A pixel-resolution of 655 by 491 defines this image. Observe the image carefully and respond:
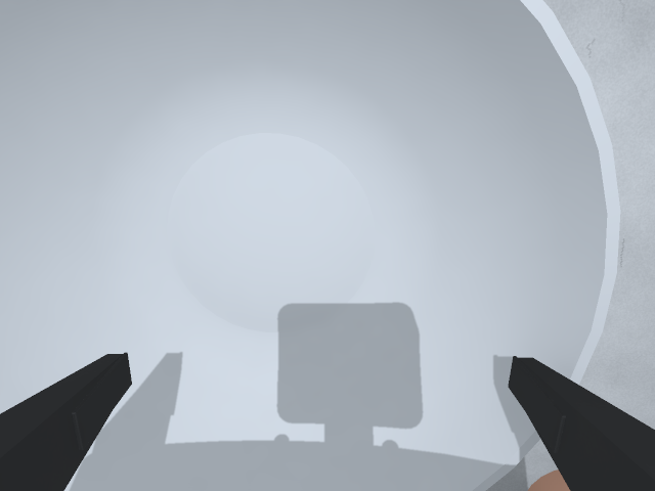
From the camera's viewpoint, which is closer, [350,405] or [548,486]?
[350,405]

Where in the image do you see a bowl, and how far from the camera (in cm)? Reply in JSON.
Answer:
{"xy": [300, 232], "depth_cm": 14.4}

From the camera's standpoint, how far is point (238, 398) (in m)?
0.151

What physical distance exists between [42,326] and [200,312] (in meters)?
0.049

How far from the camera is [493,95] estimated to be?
3.95 inches

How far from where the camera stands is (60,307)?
5.10 inches

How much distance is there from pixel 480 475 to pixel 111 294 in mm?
132

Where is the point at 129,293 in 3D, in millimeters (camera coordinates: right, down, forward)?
(-71, 17, 143)

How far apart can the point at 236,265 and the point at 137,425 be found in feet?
0.207

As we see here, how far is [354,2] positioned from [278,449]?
14.2cm

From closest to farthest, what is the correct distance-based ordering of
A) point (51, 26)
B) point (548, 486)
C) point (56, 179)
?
point (51, 26)
point (56, 179)
point (548, 486)

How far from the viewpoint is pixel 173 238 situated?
5.67 inches

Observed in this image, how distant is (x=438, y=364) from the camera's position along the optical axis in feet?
0.448

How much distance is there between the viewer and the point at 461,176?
0.122 meters

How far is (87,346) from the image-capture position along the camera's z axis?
0.440ft

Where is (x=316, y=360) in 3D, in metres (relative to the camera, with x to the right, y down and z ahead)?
(-0.004, 0.045, 0.155)

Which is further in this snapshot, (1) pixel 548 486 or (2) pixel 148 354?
(1) pixel 548 486

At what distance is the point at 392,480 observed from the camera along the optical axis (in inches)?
5.07
